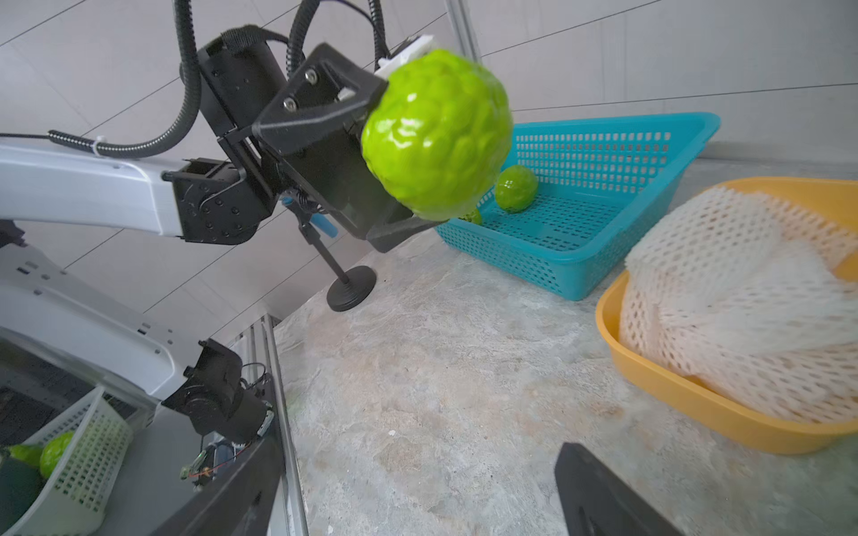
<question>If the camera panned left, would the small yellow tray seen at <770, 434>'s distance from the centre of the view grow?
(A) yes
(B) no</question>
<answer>A</answer>
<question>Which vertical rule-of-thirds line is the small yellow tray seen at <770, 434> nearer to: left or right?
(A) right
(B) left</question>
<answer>A</answer>
